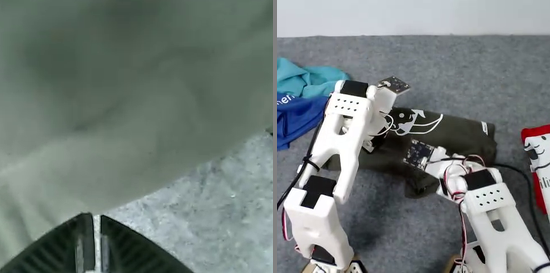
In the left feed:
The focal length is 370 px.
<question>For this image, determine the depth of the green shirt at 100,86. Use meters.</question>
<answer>0.157 meters</answer>
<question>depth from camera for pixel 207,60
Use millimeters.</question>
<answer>151 millimeters</answer>
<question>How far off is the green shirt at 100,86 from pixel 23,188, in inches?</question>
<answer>2.4 inches</answer>
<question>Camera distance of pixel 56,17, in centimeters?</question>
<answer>14.3 centimeters</answer>
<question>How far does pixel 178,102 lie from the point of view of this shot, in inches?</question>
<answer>6.2 inches</answer>
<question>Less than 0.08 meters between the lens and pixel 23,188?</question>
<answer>nope</answer>
